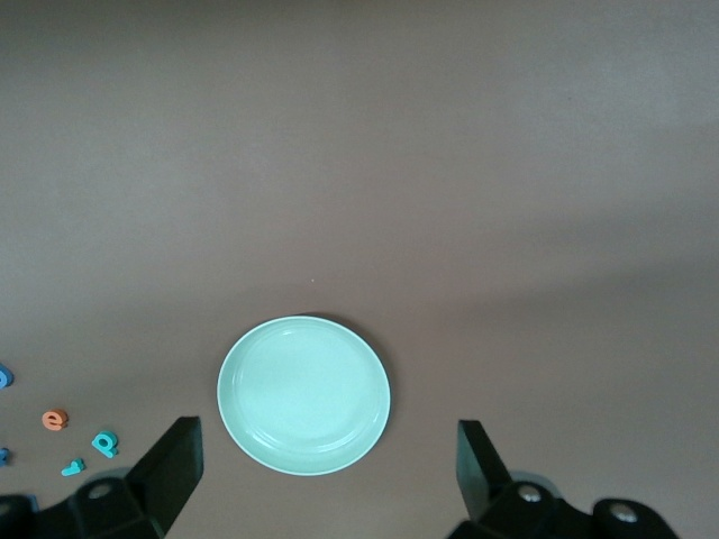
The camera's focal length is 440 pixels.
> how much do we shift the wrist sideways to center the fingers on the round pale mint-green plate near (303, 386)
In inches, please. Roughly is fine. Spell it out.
Left two inches.
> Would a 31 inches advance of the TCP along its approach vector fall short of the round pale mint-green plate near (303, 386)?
No.
